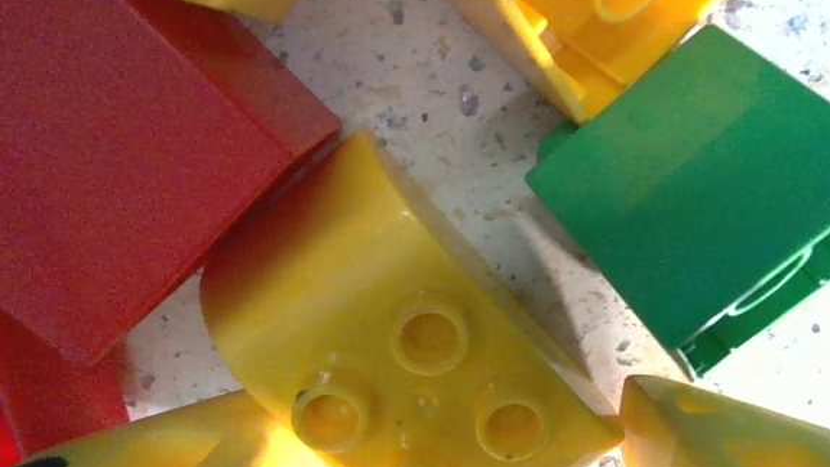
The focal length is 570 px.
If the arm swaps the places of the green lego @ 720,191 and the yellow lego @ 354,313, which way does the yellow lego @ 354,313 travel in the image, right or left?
right
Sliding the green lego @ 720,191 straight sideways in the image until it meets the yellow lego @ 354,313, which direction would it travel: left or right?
left
